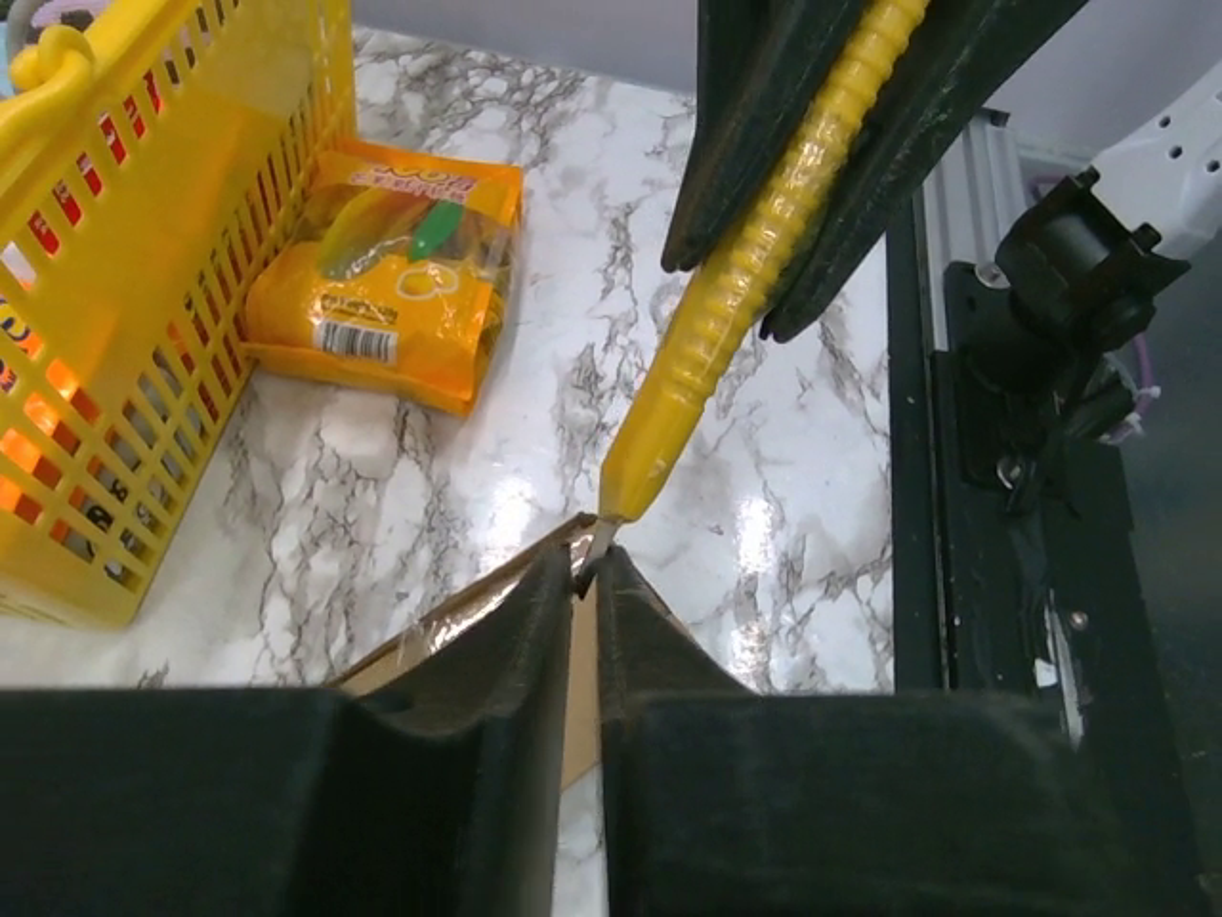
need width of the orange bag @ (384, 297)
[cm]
That'd be about 12.6 cm.
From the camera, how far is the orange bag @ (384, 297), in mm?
Roughly 422 mm from the viewpoint.
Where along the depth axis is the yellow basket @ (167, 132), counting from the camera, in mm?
I'd estimate 302 mm.
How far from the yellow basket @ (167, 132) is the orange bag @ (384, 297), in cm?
It comes to 13.7 cm.
